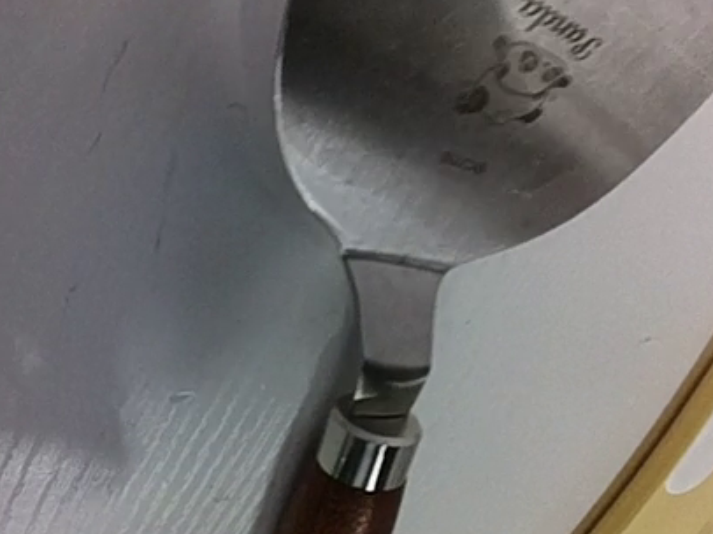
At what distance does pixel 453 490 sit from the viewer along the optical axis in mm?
155

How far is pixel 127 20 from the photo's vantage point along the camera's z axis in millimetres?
80

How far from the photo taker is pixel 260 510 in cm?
12.6

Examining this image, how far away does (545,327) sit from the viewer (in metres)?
0.146

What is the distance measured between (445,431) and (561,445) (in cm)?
5.1

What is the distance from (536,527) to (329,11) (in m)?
0.178

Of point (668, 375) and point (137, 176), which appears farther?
point (668, 375)

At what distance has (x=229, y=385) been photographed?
0.111 meters

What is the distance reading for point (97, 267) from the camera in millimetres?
91

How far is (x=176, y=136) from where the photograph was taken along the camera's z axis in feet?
0.296

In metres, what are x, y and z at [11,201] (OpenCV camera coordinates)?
(-0.053, -0.011, 0.081)

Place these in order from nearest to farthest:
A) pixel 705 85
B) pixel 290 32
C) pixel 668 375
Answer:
1. pixel 290 32
2. pixel 705 85
3. pixel 668 375

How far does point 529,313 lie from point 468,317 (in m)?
0.019

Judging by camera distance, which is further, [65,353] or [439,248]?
[439,248]

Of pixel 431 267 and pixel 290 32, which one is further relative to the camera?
pixel 431 267

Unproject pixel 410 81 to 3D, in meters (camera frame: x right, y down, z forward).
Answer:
(0.008, -0.027, 0.086)

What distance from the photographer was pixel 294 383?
0.117 m

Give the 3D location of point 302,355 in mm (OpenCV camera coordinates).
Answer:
(-10, 17, 116)

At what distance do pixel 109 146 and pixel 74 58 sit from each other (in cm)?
1.5

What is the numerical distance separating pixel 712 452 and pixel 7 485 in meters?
0.268

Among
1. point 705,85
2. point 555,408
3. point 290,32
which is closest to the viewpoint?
point 290,32

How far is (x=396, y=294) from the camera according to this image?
0.115 meters
